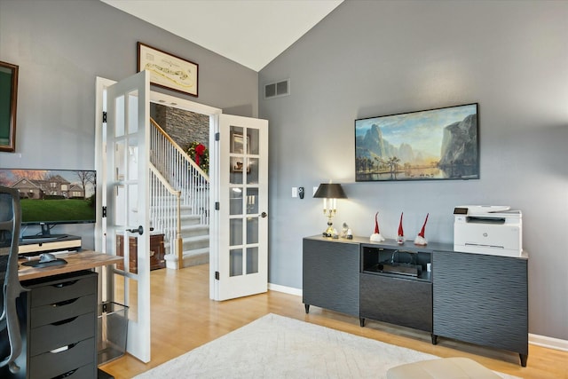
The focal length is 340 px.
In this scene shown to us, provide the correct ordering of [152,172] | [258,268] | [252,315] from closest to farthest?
[252,315] → [258,268] → [152,172]

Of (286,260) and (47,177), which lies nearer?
(47,177)

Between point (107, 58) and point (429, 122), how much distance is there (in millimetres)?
2976

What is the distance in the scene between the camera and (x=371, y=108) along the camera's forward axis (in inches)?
144

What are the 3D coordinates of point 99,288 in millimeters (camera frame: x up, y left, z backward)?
(-817, 1513, -2787)

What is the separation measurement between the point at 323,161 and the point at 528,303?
234 cm

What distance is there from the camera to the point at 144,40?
324 centimetres

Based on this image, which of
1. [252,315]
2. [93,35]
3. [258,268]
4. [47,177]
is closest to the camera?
[47,177]

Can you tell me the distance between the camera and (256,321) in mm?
3289

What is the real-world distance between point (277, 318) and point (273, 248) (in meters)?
1.15

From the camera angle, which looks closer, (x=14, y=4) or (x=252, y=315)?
(x=14, y=4)

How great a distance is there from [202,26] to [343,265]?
2888 mm

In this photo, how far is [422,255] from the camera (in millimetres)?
3244

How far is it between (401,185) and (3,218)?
313 cm

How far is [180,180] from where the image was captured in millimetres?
6906

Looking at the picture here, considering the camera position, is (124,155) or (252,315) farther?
(252,315)

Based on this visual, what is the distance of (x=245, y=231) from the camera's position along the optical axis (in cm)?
415

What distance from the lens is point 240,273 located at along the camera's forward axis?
4102 mm

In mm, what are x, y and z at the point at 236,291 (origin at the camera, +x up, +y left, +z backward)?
(-1216, 566, -4043)

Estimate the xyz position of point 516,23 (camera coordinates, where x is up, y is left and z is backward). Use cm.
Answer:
(141, -198, -288)

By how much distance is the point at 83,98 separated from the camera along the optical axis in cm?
278

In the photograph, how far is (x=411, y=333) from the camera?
3061mm

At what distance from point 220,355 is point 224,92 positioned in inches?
115
